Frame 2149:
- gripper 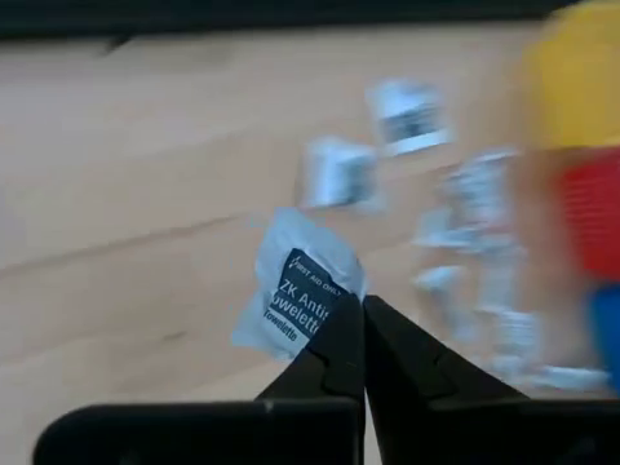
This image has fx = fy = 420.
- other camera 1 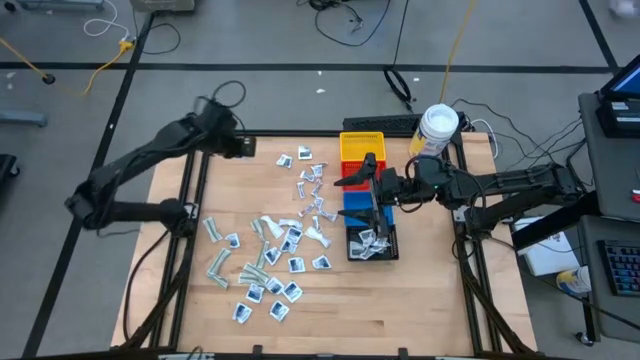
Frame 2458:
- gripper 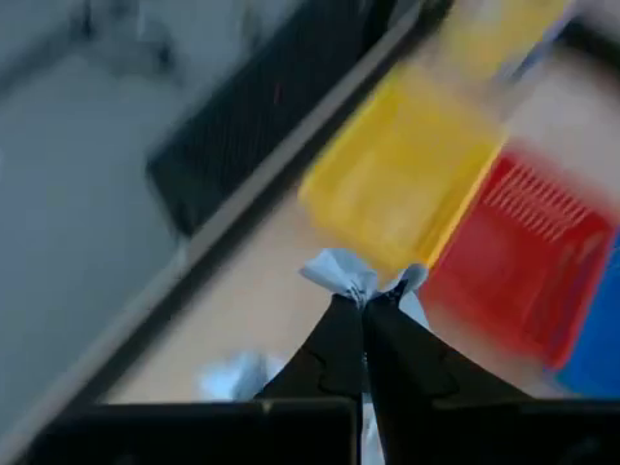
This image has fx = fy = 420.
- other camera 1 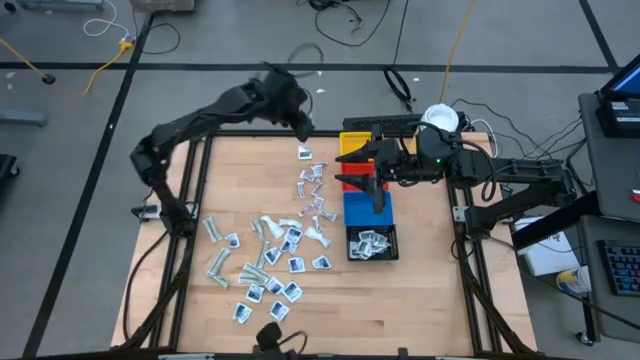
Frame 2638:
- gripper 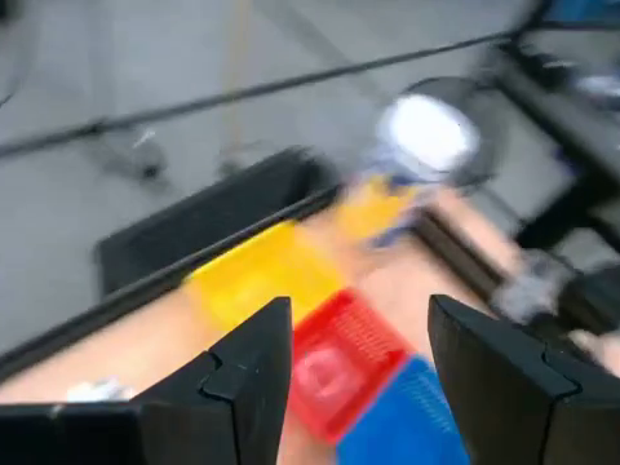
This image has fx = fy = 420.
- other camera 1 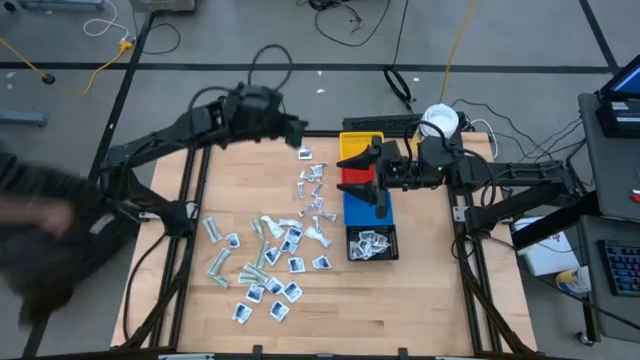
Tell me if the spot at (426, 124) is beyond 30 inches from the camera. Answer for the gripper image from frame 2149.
no
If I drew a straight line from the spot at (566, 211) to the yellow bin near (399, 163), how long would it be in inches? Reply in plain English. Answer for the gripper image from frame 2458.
The direct distance between the spot at (566, 211) and the yellow bin near (399, 163) works out to 5.9 inches.
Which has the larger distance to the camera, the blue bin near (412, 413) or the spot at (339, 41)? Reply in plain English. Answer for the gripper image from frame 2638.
Measured from the camera, the farther of the blue bin near (412, 413) and the spot at (339, 41) is the spot at (339, 41).
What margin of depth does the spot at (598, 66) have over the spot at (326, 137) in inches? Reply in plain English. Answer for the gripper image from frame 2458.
The distance from the camera to the spot at (598, 66) exceeds that to the spot at (326, 137) by 3.5 inches.
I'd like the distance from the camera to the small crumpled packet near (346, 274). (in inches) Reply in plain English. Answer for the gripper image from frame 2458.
Relative to the camera, the small crumpled packet near (346, 274) sits at a depth of 4.3 inches.
